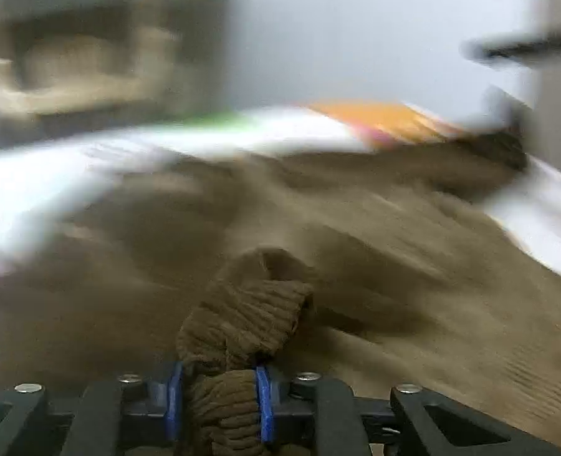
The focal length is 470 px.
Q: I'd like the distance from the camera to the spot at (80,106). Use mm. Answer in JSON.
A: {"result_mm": 1039}
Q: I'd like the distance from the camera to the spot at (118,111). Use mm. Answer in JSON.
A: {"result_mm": 1119}
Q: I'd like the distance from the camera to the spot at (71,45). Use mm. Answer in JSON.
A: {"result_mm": 1013}
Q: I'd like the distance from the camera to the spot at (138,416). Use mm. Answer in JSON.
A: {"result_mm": 88}
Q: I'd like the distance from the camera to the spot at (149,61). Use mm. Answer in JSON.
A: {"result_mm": 1102}
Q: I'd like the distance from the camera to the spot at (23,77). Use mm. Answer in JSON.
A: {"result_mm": 998}
